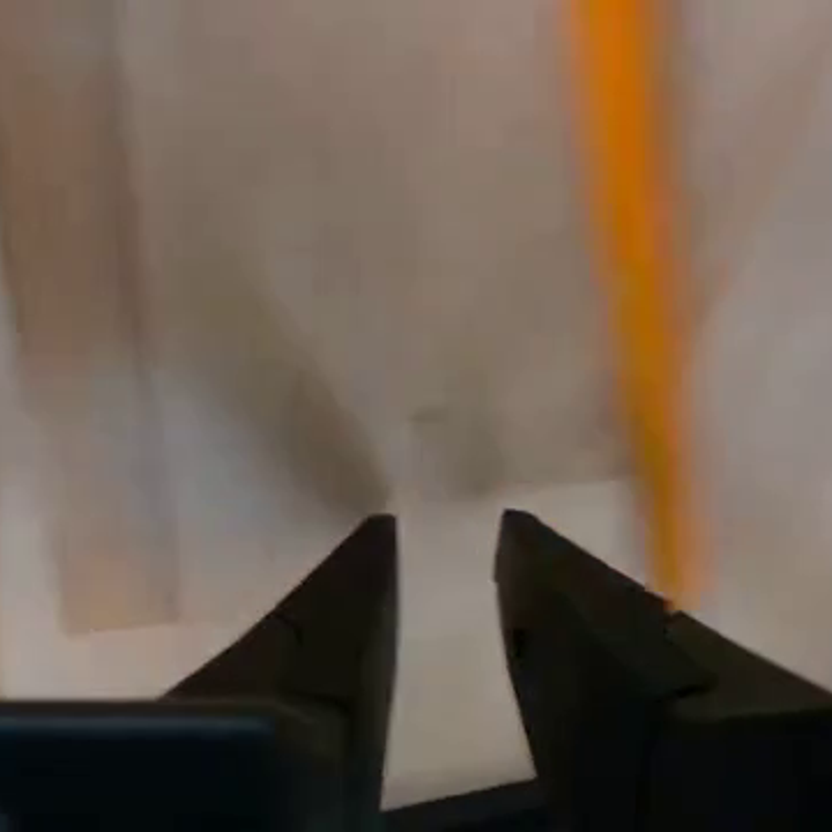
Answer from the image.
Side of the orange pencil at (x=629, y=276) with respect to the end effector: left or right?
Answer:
Right, that's it.
